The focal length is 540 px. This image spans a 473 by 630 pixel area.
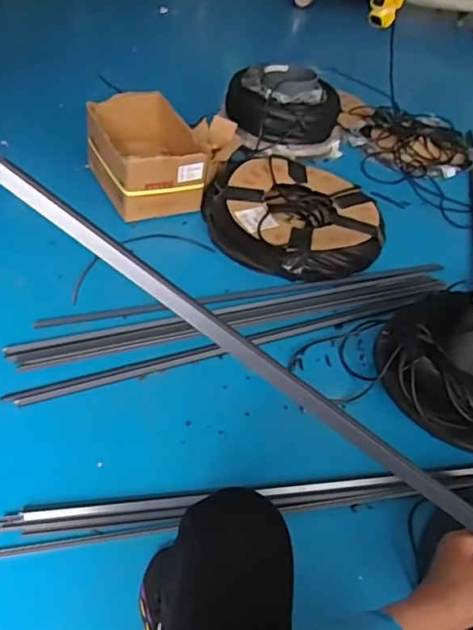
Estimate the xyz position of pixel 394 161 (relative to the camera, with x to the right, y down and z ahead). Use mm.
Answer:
(552, -531, 2092)

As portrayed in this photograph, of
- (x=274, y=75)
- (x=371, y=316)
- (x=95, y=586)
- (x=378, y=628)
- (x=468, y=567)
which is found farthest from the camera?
(x=274, y=75)

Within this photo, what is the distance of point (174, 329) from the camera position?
4.172 feet

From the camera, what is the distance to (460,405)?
1226mm

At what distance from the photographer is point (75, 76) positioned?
227.6cm

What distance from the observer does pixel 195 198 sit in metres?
1.628

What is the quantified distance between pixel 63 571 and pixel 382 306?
1.016m

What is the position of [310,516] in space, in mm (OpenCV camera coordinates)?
(145, 401, 1044)

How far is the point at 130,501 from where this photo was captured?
1.005 metres

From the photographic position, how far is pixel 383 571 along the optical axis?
0.970 meters

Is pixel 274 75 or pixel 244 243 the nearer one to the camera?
pixel 244 243

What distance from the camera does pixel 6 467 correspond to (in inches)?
38.55

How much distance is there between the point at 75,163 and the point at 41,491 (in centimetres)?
119.3

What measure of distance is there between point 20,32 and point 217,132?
121.2 cm

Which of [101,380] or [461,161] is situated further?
[461,161]

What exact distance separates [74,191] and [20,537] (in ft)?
3.586

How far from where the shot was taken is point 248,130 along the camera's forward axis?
77.73 inches

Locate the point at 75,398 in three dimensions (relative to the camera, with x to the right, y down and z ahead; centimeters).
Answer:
(-35.5, 18.6, 113.8)

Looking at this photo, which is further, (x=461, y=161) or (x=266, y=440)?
(x=461, y=161)

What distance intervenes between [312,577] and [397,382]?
0.510m

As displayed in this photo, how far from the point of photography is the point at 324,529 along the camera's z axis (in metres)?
1.023

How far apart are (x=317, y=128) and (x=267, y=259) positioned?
699 mm

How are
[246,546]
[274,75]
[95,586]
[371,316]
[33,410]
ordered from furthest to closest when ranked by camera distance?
1. [274,75]
2. [371,316]
3. [33,410]
4. [95,586]
5. [246,546]
